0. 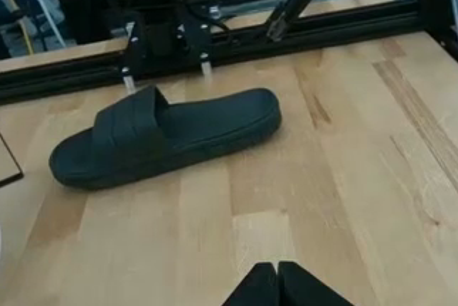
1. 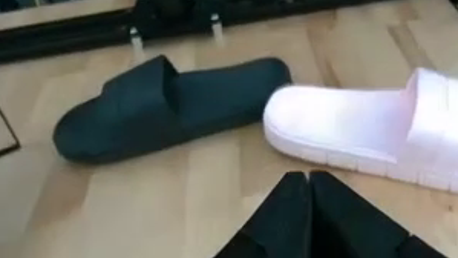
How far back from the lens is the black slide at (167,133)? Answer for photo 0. 17.8 inches
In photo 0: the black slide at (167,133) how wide 3.5 inches
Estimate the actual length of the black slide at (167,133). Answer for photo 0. 9.3 inches
